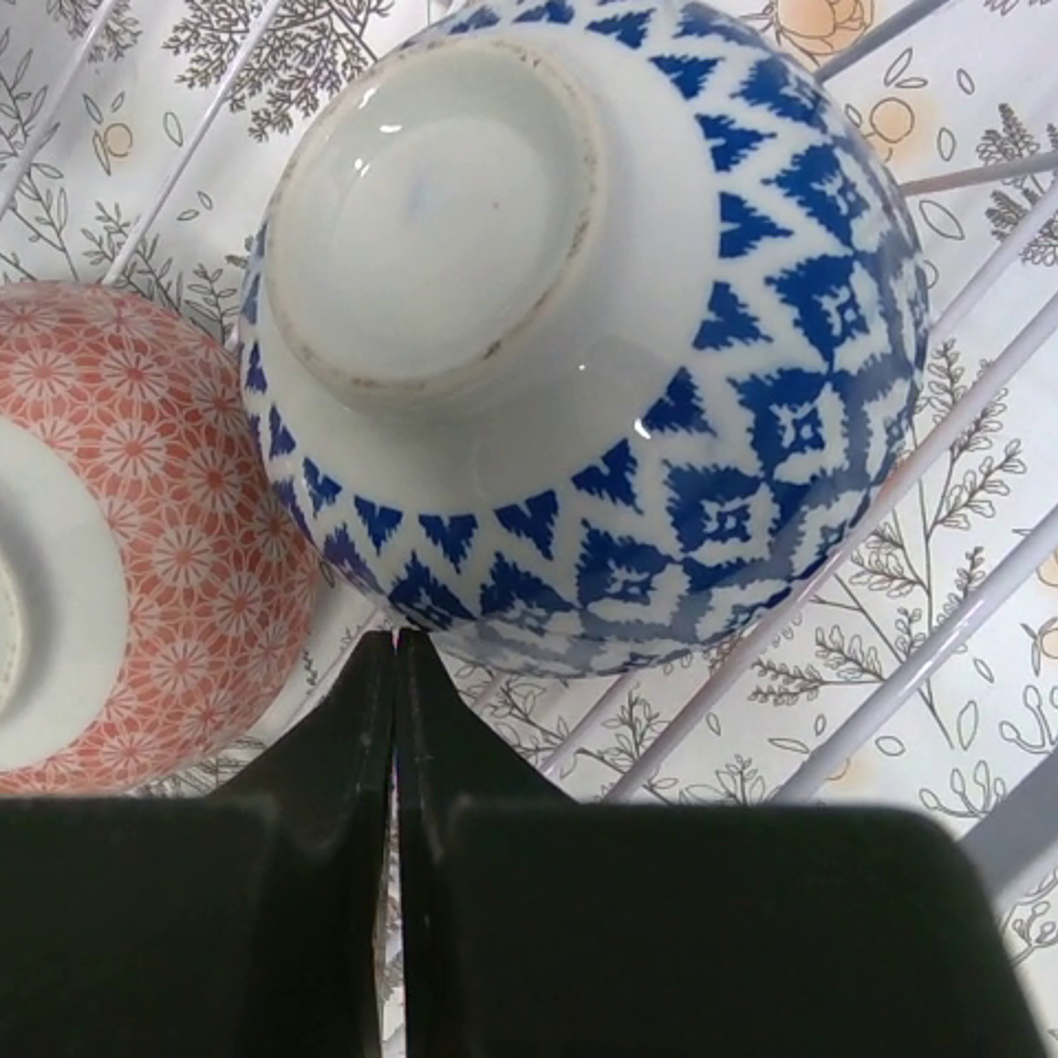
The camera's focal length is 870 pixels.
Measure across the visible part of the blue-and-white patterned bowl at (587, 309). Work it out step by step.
Real size ≈ 9.1 cm
Edges: (369, 592), (792, 64)
Size in the image = √((792 − 369)² + (592 − 64)²) = 677 px
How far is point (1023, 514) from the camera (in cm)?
18.6
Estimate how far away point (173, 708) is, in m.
0.16
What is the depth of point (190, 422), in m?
0.16
